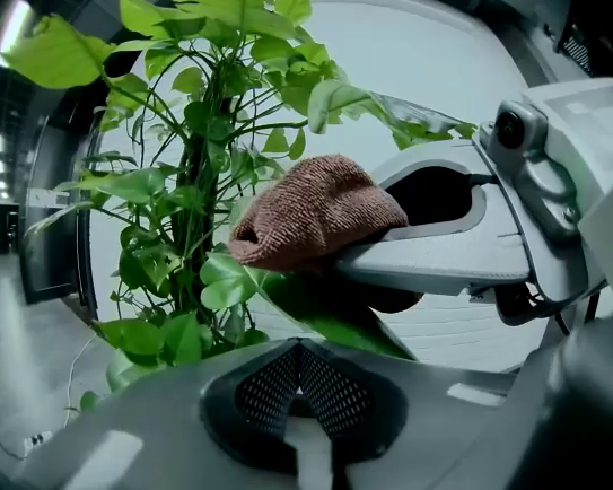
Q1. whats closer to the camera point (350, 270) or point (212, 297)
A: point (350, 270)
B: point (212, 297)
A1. A

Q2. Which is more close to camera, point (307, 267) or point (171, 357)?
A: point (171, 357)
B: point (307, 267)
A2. B

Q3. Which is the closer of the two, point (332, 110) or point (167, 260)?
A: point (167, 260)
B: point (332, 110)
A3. A

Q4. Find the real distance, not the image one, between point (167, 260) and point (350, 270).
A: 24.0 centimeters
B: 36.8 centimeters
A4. A

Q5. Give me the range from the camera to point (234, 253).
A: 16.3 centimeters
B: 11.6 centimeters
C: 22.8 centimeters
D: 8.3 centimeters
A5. D

